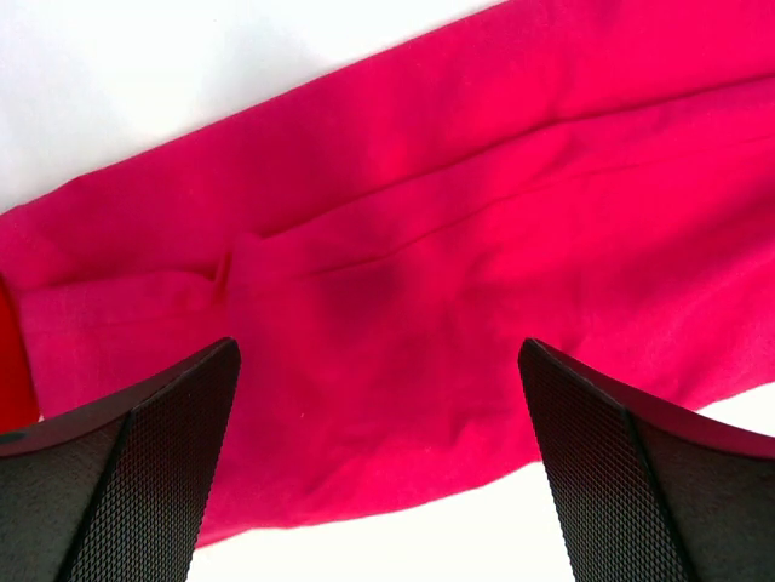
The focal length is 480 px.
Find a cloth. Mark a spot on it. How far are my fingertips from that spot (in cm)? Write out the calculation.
Where the fingertips would meet: at (378, 352), depth ~ 14.9 cm
Cloth: at (424, 243), depth ~ 17.1 cm
Ahead = object depth - fingertip depth = 17.1 - 14.9 = 2.2 cm
Right of the fingertips ~ 1.6 cm
Down from the fingertips ~ -3.6 cm
Distance = sqrt(ahead**2 + right**2 + down**2) = sqrt(2.2**2 + 1.6**2 + (-3.6)**2) = 4.5 cm
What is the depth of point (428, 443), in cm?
17.9
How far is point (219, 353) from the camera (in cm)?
13.4
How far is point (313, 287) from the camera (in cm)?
16.8
